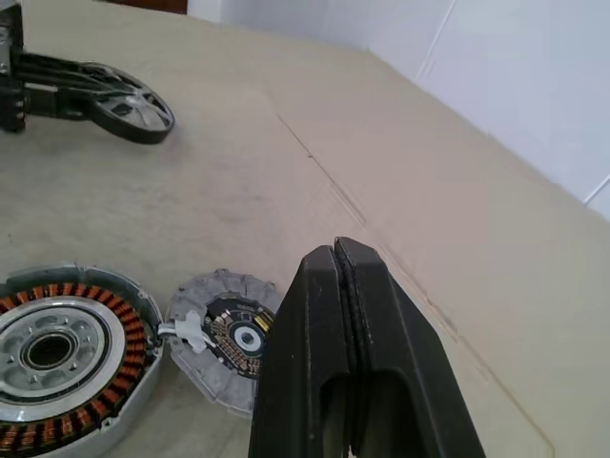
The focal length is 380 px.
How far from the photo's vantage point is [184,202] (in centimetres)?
28.6

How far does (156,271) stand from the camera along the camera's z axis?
0.228 metres

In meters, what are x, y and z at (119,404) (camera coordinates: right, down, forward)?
(-0.073, 0.070, 0.147)

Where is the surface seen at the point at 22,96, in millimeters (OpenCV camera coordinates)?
(-194, -91, 255)

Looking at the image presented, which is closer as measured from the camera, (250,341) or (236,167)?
(250,341)

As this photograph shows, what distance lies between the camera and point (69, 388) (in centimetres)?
14.5

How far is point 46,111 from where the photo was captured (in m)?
0.276

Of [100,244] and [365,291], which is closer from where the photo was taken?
[365,291]

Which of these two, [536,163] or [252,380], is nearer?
[252,380]

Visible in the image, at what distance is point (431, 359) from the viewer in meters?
0.061

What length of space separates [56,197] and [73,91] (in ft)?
0.279

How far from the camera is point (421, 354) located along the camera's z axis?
62mm

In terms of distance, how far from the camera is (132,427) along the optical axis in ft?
0.519

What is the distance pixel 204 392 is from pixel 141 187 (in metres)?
0.181

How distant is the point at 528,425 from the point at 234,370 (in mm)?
173

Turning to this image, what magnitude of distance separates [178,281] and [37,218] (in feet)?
0.334

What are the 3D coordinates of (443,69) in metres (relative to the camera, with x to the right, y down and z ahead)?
(0.285, -0.319, 0.743)

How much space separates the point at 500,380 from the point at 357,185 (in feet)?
0.688

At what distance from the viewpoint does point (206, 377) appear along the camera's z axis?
15.9 cm

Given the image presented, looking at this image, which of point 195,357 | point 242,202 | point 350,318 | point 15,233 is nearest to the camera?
point 350,318

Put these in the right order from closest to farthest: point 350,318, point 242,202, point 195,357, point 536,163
point 350,318 → point 195,357 → point 242,202 → point 536,163

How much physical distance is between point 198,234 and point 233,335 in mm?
99

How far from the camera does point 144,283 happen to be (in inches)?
8.50
